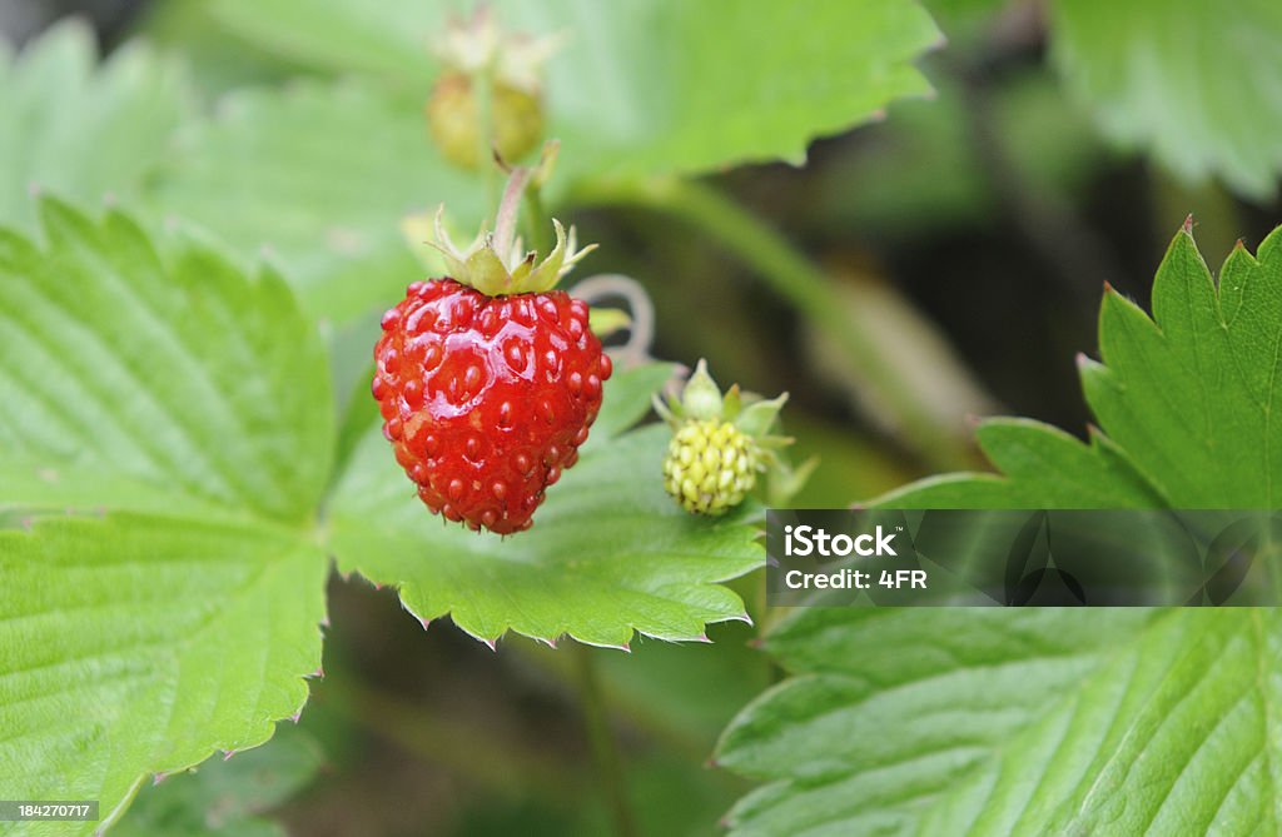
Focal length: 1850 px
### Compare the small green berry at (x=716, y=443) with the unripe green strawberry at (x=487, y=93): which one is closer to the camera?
The small green berry

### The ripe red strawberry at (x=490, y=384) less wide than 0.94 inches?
Yes

